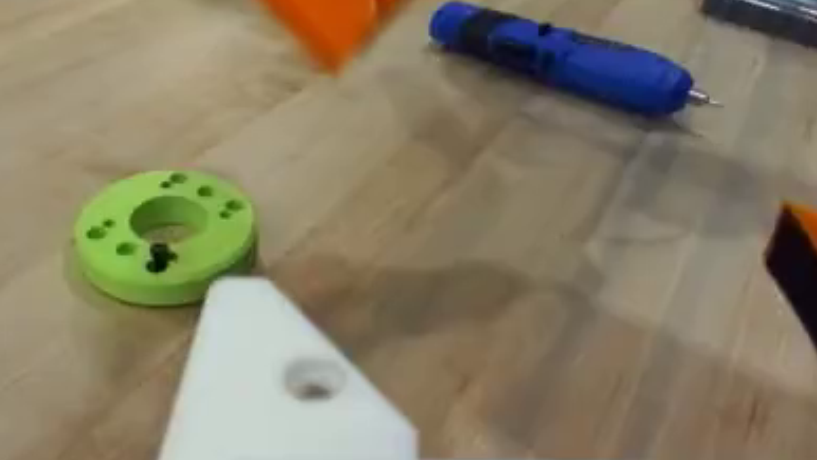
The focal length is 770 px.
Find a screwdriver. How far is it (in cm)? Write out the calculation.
Location: (604, 70)
Edge pixels: (430, 21), (719, 103)
Size in pixels = sqrt((719 - 430)**2 + (103 - 21)**2) = 300 px
Actual size ~ 23.8 cm
Depth = focal length * actual size / size in pixels = 770 * 23.8 / 300 = 61.1 cm
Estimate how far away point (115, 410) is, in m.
0.321
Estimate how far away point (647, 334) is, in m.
0.399
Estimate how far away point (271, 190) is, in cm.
45.0
